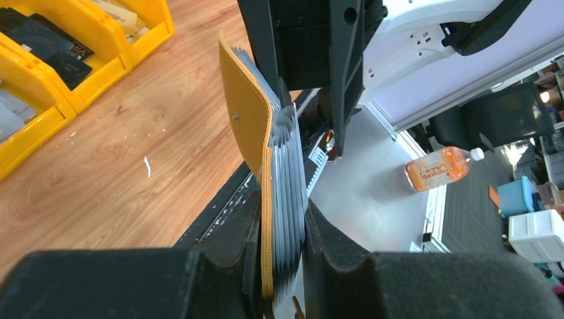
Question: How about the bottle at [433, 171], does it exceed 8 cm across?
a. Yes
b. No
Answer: a

